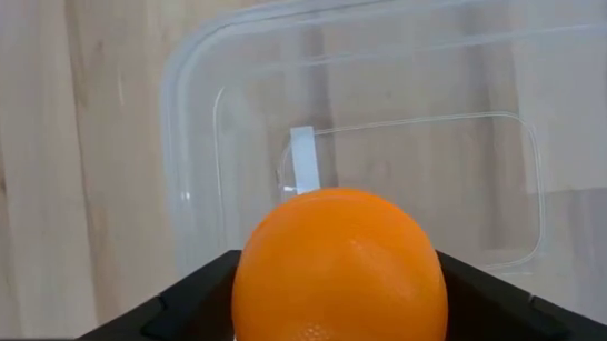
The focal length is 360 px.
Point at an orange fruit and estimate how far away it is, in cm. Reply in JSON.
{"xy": [339, 296], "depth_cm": 7.3}
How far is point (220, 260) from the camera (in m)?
0.094
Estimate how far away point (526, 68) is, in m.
0.177
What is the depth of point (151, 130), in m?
0.194
